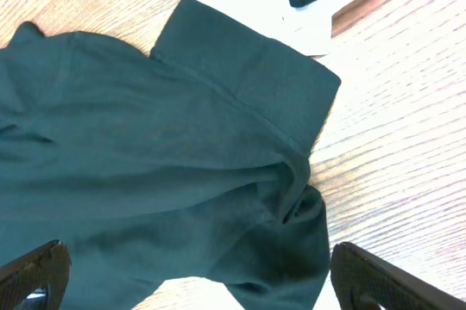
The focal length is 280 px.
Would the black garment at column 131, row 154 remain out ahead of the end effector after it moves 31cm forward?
Nope
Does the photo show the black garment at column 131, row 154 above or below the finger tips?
Above
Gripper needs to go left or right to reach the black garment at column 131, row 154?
Left
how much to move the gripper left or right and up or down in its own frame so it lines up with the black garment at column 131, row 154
Left: 7.5cm; down: 5.6cm
